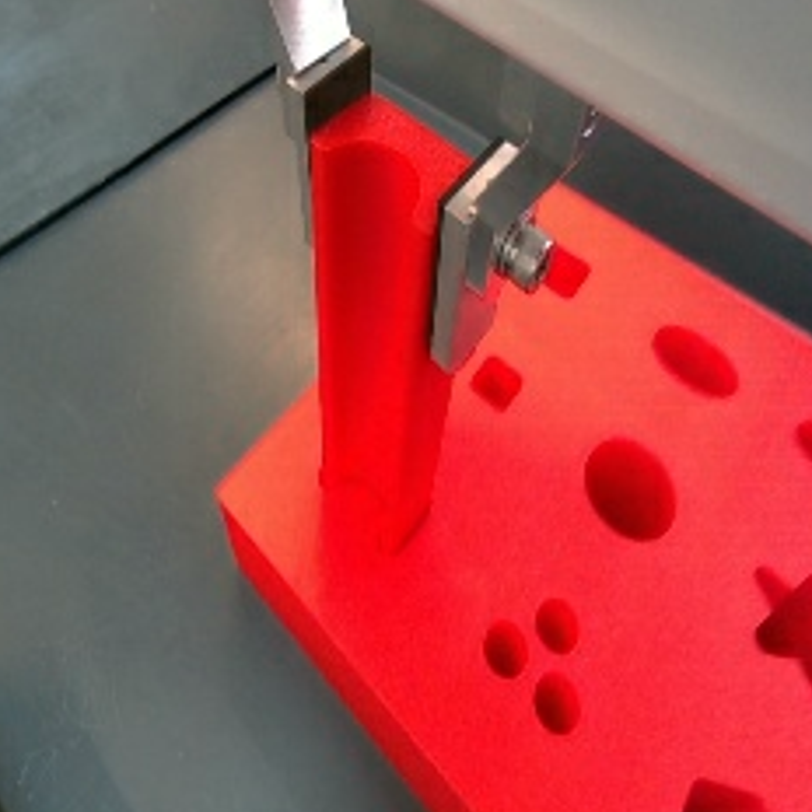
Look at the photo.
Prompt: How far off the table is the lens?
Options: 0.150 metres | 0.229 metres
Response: 0.229 metres

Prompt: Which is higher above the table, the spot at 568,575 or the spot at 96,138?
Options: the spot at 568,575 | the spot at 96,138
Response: the spot at 568,575

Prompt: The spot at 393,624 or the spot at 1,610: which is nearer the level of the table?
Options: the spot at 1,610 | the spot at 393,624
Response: the spot at 1,610

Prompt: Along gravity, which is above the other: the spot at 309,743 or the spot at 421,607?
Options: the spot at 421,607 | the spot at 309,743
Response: the spot at 421,607

